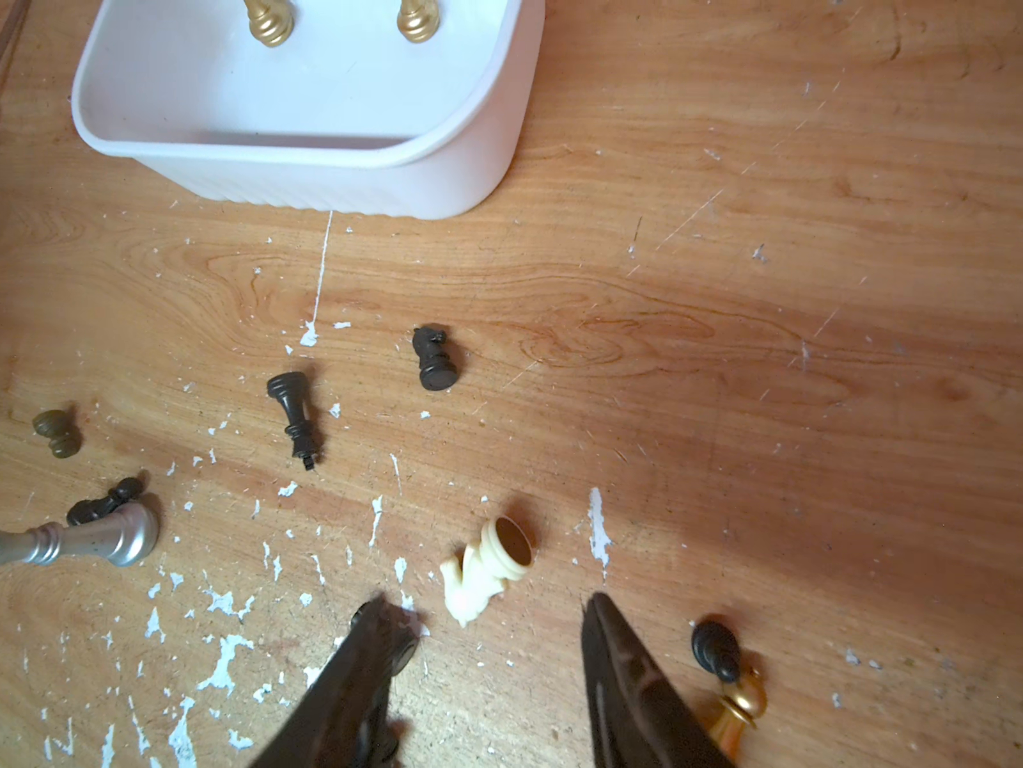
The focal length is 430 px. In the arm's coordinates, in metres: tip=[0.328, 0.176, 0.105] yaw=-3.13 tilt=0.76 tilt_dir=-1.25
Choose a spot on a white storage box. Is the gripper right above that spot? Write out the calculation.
White storage box: pixel (355, 179)
Going straight down, the gripper lands at: (553, 560)
Gap right in the picture ≈ -0.073 m
Gap up in the picture ≈ 0.147 m
Picture right, in the arm's axes = (cos(yaw), sin(yaw)) = (cos(-3.13), sin(-3.13)) = (-1.000, -0.012)
Picture up, in the arm's axes = (-sin(yaw), cos(yaw)) = (0.012, -1.000)
Move = gap right × picture right + gap up × picture up = -0.073 × (-1.000, -0.012) + 0.147 × (0.012, -1.000) = (0.075, -0.146) m
Goal = tip + move = (0.328, 0.176) + (0.075, -0.146) = (0.403, 0.030) m
Length of the move = √(0.075² + (-0.146)²) = 0.164 m
Lined up (within 0.02 m)? 0.164 ≥ 0.02, so no
